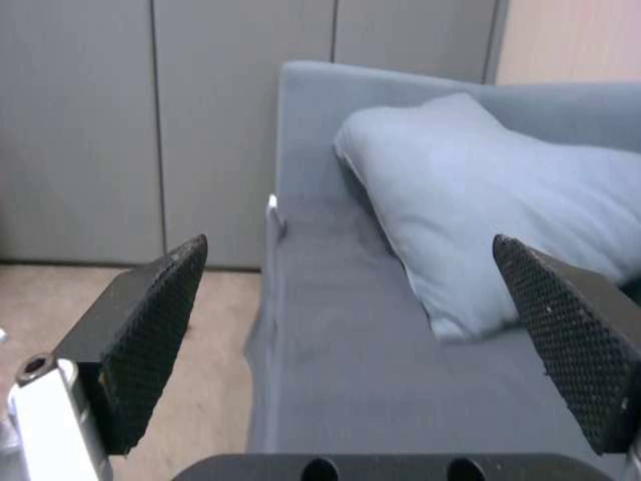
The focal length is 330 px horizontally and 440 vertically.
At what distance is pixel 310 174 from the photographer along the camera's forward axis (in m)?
0.984

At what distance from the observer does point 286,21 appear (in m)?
1.017

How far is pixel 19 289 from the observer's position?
1.004 meters

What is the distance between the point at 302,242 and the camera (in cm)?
59.4

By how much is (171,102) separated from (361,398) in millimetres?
1045

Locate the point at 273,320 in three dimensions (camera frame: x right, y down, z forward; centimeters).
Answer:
(-5.4, 6.9, 37.4)

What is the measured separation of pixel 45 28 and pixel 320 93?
86.1cm

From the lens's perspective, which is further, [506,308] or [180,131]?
[180,131]

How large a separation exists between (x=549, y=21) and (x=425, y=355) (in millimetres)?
973

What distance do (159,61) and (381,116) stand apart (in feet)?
2.425

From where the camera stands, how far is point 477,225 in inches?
16.30

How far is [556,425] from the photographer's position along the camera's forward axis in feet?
0.987

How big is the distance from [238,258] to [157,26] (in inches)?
25.13

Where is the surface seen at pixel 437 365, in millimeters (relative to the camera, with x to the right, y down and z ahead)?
(127, 101, 350)

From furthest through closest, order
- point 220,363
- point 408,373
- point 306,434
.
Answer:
point 220,363 → point 408,373 → point 306,434

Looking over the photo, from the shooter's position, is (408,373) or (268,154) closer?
(408,373)

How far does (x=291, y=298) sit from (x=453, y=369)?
198mm

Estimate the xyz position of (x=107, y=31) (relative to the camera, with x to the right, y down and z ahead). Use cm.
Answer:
(-66.0, -48.8, 99.6)

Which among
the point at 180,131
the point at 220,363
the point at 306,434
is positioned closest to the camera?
the point at 306,434

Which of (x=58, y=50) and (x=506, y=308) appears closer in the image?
(x=506, y=308)

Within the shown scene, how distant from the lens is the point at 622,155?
0.515 meters

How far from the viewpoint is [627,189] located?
43.3cm

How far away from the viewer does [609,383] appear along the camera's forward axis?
0.074 m
